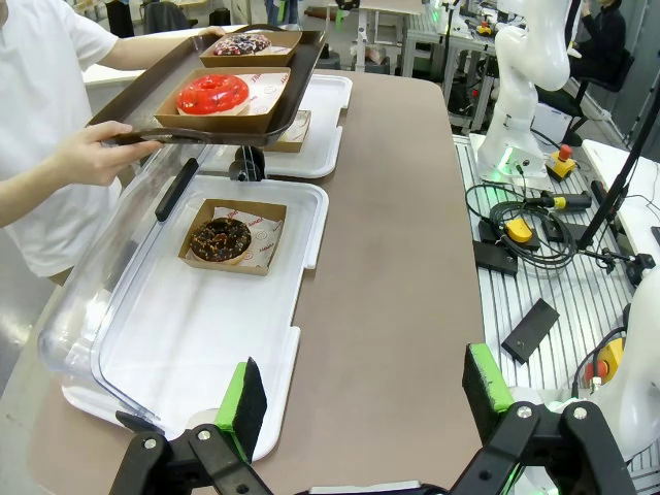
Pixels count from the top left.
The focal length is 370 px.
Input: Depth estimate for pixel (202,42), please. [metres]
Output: 0.643 metres
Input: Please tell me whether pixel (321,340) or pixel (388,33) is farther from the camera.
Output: pixel (388,33)
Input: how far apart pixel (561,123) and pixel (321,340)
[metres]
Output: 2.267 metres
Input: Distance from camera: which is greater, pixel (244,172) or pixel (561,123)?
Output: pixel (561,123)
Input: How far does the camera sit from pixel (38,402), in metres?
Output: 1.182 metres
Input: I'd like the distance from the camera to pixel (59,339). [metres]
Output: 0.286 metres
